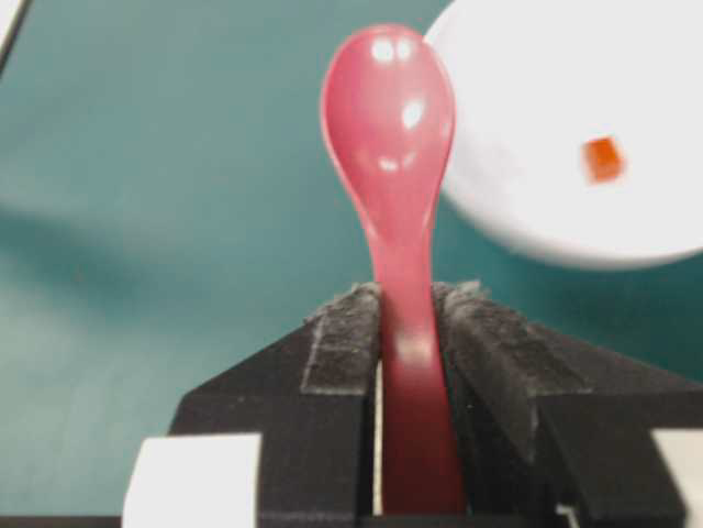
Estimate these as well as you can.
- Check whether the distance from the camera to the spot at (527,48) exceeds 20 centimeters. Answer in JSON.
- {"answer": true}
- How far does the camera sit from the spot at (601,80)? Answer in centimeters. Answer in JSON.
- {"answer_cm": 33.8}
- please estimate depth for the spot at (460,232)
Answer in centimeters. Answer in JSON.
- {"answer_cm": 32.8}
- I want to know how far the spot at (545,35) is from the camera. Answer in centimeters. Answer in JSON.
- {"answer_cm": 33.1}
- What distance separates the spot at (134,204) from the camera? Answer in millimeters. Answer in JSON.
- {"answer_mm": 356}
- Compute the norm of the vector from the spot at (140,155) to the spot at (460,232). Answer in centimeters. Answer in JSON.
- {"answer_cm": 17.1}
